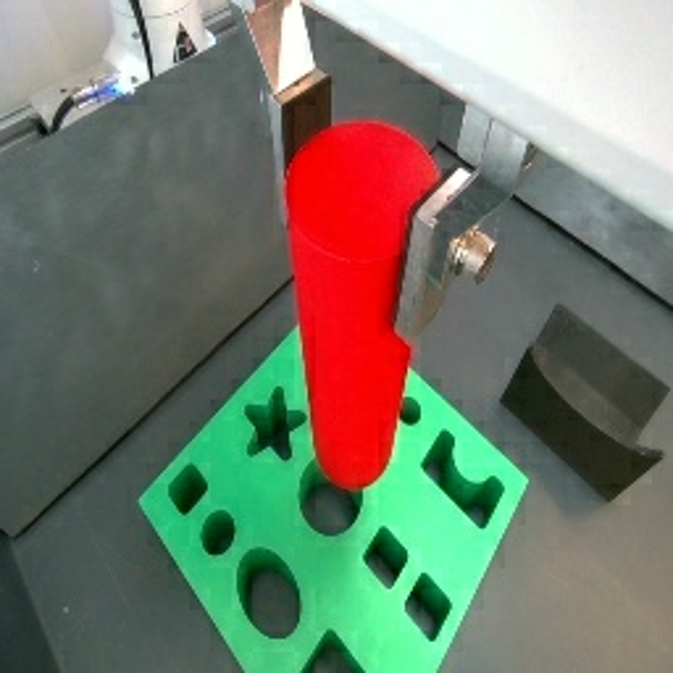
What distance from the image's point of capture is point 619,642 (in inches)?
13.20

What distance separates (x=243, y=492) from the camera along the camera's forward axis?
0.34 meters

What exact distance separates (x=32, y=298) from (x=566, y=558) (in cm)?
50.3

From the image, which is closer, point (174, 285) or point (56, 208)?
point (56, 208)

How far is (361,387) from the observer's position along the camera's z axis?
17.3 centimetres

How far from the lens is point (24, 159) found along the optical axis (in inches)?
13.81

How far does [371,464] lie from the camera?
0.23 meters

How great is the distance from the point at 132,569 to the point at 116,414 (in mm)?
111

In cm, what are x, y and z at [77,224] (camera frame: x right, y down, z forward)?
(-23.1, -7.9, 37.5)

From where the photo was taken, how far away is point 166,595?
1.135 feet

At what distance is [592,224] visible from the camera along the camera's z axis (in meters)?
0.55

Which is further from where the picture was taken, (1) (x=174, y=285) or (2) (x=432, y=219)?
(1) (x=174, y=285)

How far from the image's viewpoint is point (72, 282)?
14.74 inches

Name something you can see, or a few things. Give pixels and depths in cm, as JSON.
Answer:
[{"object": "green block", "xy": [185, 487], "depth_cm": 35.6}, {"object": "bright red cylinder", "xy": [348, 316], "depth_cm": 14.4}]

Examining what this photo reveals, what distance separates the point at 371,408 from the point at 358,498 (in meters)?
0.19

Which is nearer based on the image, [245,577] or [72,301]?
[245,577]

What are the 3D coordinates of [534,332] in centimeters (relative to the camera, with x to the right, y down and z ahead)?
(24.1, -0.6, 47.9)

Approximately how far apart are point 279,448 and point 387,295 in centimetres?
28.9
